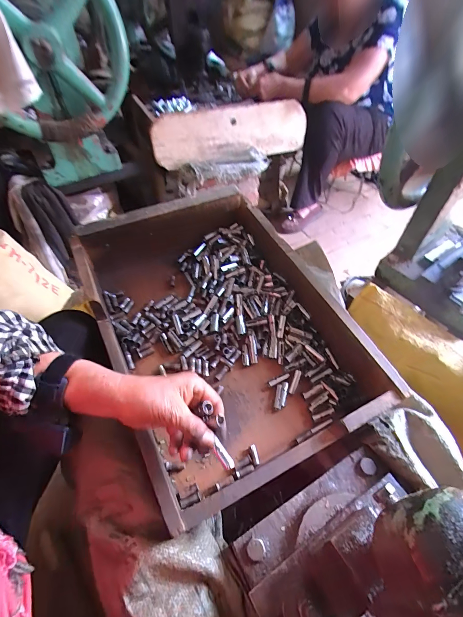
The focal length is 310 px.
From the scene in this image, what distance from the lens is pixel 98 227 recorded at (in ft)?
1.64

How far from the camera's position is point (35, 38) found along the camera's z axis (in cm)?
58.8

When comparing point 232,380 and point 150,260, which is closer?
point 232,380

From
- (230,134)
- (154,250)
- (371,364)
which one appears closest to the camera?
(371,364)

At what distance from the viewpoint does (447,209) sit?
1.847 feet

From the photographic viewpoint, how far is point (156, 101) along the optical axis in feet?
3.32

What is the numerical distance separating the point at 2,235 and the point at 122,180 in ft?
1.28

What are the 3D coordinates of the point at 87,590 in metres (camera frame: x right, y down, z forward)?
(-0.343, 0.674, 0.740)

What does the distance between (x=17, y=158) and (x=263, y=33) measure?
217.3cm

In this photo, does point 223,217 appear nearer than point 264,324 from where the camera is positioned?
No

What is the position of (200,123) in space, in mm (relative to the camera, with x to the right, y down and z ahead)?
(-91, -548, 919)

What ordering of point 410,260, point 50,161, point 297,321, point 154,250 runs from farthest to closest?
point 50,161, point 410,260, point 154,250, point 297,321

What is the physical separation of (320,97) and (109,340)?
108.6 cm

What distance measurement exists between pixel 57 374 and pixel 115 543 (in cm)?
20.1

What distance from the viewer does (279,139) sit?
3.344 feet

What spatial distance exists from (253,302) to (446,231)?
48.6 centimetres

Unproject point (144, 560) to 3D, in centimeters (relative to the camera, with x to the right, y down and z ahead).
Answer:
(-9.3, 27.2, 33.4)

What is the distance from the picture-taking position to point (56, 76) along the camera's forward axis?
67.8 centimetres

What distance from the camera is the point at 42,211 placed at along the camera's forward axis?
857 millimetres

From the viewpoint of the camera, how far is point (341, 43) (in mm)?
1062

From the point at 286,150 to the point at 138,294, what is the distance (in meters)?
0.75

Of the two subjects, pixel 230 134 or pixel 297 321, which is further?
pixel 230 134

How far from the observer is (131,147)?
93.8cm
